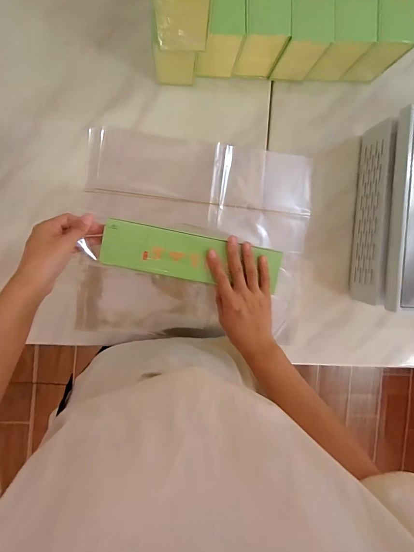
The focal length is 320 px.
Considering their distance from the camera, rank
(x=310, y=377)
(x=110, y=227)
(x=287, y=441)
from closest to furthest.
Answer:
(x=287, y=441) < (x=110, y=227) < (x=310, y=377)

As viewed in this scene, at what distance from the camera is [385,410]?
4.846 ft

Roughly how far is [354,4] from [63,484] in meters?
0.681

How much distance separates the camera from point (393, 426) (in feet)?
4.853

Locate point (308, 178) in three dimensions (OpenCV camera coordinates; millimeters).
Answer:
(195, -190, 597)

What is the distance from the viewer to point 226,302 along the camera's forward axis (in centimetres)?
45.5

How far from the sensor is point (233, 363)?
18.63 inches

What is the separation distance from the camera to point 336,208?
0.606 meters

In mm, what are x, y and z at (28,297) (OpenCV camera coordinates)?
(-208, 23, 373)

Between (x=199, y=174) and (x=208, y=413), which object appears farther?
(x=199, y=174)

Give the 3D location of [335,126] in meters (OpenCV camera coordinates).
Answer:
(0.248, -0.290, 0.590)

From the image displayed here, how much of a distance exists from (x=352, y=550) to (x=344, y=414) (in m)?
1.391

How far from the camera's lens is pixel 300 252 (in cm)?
60.4

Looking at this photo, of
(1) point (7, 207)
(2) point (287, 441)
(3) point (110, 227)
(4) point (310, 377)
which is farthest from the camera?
(4) point (310, 377)

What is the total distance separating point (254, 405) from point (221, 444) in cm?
6.0

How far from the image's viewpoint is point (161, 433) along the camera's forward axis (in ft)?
0.961

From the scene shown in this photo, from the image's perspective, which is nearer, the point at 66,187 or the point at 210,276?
the point at 210,276

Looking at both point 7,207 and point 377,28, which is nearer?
point 377,28

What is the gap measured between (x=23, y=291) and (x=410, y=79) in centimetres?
77.2

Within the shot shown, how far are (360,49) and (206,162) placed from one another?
30.2cm

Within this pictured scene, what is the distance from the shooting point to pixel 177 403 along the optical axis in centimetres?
33.2

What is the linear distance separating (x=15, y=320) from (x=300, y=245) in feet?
1.557

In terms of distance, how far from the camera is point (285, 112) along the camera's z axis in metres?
0.575
